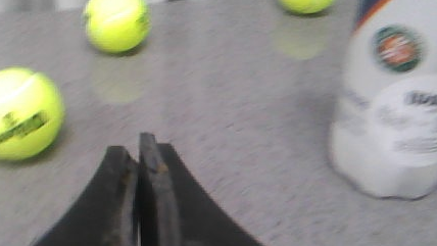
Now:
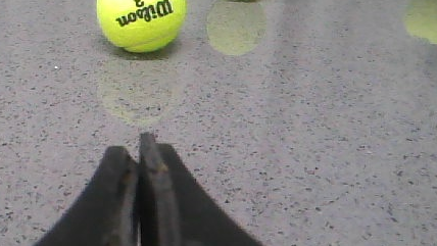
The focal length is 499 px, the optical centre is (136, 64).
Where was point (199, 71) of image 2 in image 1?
[82, 174]
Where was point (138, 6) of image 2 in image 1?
[10, 125]
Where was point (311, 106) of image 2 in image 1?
hidden
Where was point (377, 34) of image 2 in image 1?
[244, 87]
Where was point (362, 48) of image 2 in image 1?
[232, 111]
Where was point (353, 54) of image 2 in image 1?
[224, 121]
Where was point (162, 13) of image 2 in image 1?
[38, 125]
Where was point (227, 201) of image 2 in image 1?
out of view
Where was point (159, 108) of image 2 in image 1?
hidden
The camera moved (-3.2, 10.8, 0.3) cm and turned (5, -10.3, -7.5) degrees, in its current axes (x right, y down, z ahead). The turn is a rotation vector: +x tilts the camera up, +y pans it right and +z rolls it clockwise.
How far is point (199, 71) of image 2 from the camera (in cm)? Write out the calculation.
Same point in image 1: (82, 174)
Lens distortion: small
With the camera's turn undone = (82, 174) rotated by (-5, 10.3, 7.5) degrees = (155, 218)
Disparity in y = 218 - 71 = 147 px
Pixels from centre = 218 - 64 = 154 px
Depth = (focal length * move down - pixels from centre * move ahead) / disparity = (499 * 10.8 - 154 * 0.3) / 147 = (5389.2 - 46.2) / 147 = 5343 / 147 = 36.3 cm
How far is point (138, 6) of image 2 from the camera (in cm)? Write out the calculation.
Same point in image 1: (10, 125)
Lens distortion: small
With the camera's turn undone = (10, 125) rotated by (-5, 10.3, 7.5) degrees = (92, 156)
Disparity in y = 156 - 6 = 150 px
Pixels from centre = 156 - 64 = 92 px
Depth = (focal length * move down - pixels from centre * move ahead) / disparity = (499 * 10.8 - 92 * 0.3) / 150 = (5389.2 - 27.6) / 150 = 5361.6 / 150 = 35.7 cm
